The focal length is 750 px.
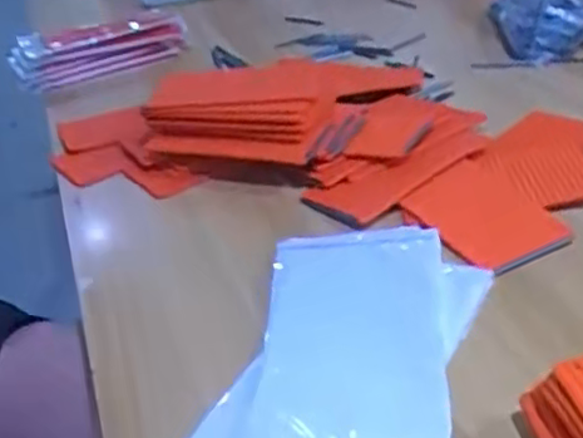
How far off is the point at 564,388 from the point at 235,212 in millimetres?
405

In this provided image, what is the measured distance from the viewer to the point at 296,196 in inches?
29.91

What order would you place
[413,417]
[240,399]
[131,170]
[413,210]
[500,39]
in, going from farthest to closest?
[500,39]
[131,170]
[413,210]
[240,399]
[413,417]

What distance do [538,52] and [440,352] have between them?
2.005 ft

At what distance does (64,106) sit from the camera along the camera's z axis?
1007 millimetres

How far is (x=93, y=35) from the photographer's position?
0.987m

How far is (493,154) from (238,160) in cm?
27.8

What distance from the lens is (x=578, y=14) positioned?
1.015 metres

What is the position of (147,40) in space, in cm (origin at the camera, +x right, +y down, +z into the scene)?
(-20.1, -24.8, 105.5)

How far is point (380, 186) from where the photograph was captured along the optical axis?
0.761 metres

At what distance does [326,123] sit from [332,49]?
373mm

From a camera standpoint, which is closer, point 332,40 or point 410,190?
point 410,190

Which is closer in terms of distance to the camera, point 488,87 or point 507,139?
point 507,139

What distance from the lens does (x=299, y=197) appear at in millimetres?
757

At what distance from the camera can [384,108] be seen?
0.881m

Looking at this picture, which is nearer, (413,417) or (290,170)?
(413,417)

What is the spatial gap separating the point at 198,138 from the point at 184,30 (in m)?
0.319

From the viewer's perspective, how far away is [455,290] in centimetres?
58.4

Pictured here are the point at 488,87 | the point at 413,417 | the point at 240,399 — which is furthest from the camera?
the point at 488,87

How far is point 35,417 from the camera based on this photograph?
0.731m

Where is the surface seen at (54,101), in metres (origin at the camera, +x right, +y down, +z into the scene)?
(-0.314, -0.156, 1.006)

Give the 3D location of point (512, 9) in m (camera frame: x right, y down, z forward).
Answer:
(0.336, -0.319, 1.136)

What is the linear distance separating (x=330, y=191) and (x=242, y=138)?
10.9 centimetres
